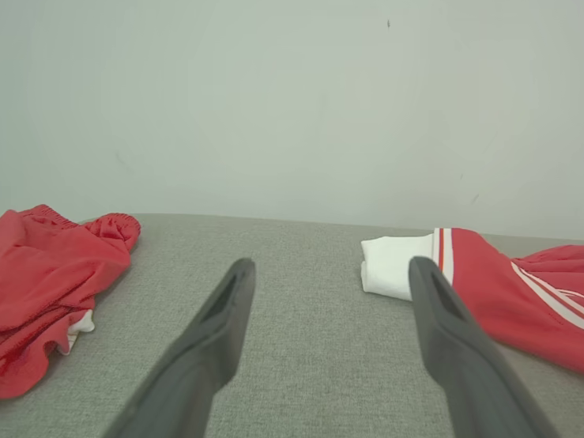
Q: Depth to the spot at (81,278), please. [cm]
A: 30.4 cm
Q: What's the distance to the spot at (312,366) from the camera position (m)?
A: 0.246 m
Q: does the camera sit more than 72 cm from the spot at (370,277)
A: Nope
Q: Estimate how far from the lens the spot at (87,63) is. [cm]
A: 58.9 cm
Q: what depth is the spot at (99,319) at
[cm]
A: 29.2 cm
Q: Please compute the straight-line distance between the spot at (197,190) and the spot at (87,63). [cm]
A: 23.4 cm
